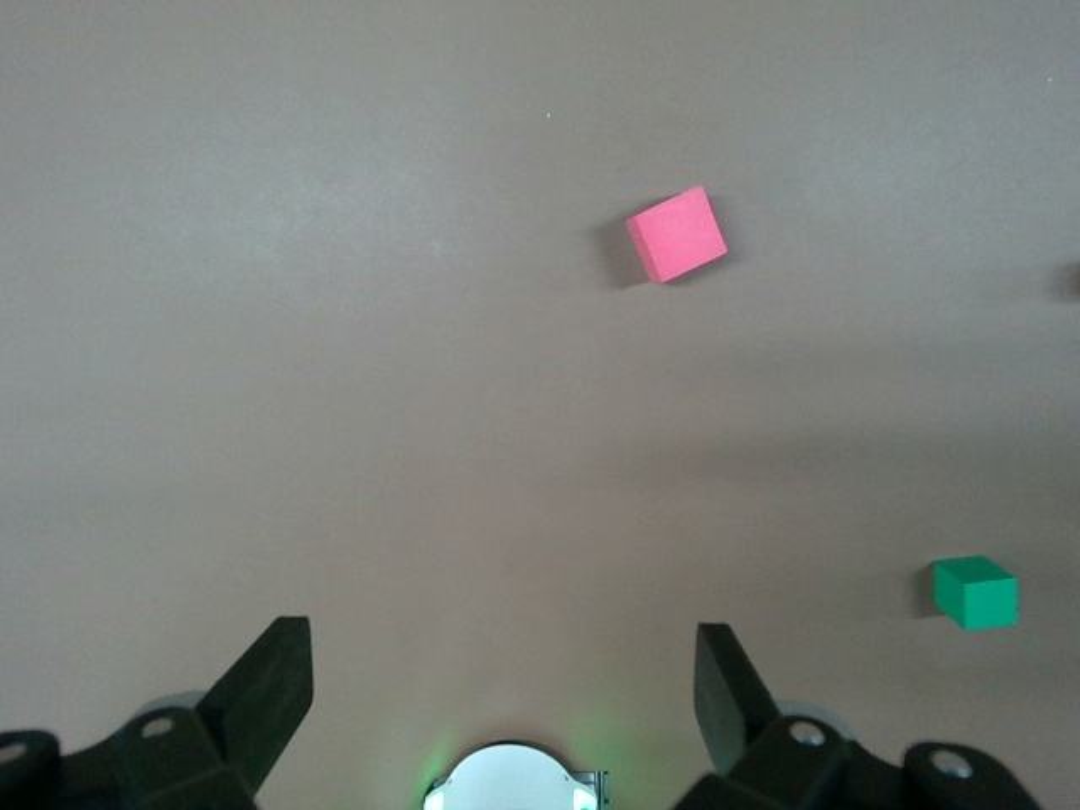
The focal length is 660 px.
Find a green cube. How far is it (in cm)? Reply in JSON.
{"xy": [976, 591], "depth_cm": 61.4}
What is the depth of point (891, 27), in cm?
55.3
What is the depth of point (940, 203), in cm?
58.4
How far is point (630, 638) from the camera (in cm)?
67.9
